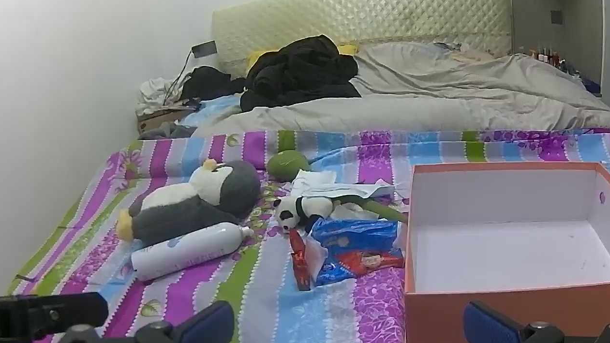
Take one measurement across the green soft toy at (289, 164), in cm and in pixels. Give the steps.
Actual size ≈ 9.4 cm
Edge pixels: (271, 175), (304, 155)
Apparent size = √((304 - 271)² + (175 - 155)²) = 39 px
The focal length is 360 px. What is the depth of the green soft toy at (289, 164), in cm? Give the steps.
Distance = focal length × actual size / apparent size = 360 × 9.4 / 39 = 86.8 cm
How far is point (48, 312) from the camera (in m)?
0.12
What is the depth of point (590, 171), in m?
0.52
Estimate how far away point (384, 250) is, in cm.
55.3
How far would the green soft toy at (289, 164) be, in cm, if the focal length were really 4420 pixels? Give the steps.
Distance = focal length × actual size / apparent size = 4420 × 9.4 / 39 = 1065.3 cm
